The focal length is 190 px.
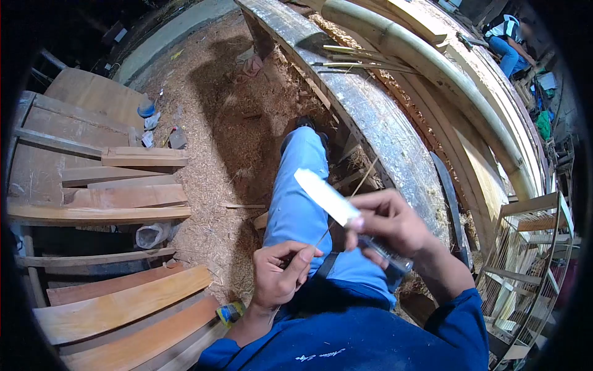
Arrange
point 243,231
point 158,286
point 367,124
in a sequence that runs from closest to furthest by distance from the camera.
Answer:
point 367,124
point 158,286
point 243,231

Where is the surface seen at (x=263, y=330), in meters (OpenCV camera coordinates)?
(-0.062, 0.259, 0.271)

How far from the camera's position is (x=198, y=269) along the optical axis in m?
0.846

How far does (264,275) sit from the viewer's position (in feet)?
0.765

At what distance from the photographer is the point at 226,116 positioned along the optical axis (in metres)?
1.081

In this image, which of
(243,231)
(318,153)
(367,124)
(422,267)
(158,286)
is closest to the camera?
(422,267)

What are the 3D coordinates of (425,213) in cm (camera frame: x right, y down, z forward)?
(27.5, 5.5, 33.9)

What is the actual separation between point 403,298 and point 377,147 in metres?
0.835

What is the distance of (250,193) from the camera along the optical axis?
93.9 cm

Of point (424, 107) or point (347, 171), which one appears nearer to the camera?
point (424, 107)

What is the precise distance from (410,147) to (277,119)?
816 mm

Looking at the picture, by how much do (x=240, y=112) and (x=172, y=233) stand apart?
0.838m

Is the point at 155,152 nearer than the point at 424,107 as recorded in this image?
No

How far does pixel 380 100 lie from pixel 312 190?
1.065 ft

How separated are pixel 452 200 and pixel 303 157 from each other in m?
0.370

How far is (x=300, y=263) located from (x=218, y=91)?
4.307 feet

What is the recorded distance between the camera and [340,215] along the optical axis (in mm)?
216

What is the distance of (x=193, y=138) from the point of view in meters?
1.045

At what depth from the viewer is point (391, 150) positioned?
1.197 feet

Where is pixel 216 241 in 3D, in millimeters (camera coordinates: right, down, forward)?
(-417, 276, 890)

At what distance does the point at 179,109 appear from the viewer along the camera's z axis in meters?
1.161

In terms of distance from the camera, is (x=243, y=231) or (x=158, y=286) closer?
(x=158, y=286)

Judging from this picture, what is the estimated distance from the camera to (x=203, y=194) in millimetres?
951
